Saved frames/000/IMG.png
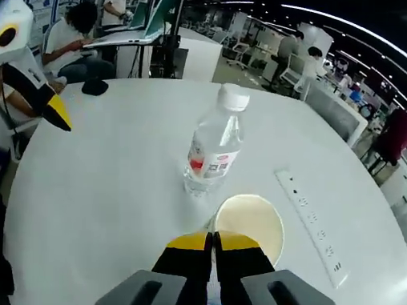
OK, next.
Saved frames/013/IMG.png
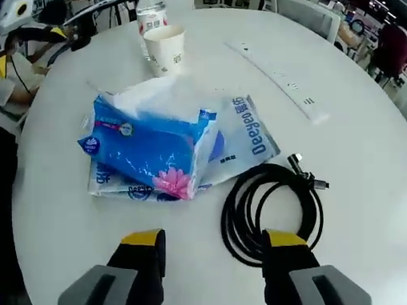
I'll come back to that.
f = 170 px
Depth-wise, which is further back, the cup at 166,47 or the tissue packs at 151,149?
The cup.
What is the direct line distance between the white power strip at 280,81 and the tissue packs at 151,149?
About 10.9 inches.
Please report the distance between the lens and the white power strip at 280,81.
About 11.4 inches.
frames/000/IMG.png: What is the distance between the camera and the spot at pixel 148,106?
About 17.2 inches.
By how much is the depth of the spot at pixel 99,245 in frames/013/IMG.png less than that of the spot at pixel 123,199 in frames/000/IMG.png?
3.6 inches.
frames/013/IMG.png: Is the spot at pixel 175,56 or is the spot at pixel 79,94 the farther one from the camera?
The spot at pixel 79,94.
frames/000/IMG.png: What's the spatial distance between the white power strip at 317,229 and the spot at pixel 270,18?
About 225.3 inches.
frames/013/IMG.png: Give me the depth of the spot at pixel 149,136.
About 6.1 inches.
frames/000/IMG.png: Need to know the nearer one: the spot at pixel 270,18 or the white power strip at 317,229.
The white power strip at 317,229.
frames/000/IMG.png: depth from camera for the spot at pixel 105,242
About 7.2 inches.
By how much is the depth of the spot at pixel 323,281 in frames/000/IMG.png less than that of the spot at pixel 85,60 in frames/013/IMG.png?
7.4 inches.
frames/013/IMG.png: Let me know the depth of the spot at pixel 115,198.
About 7.1 inches.
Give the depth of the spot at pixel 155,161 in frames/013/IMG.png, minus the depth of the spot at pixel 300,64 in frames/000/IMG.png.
-82.4 inches.
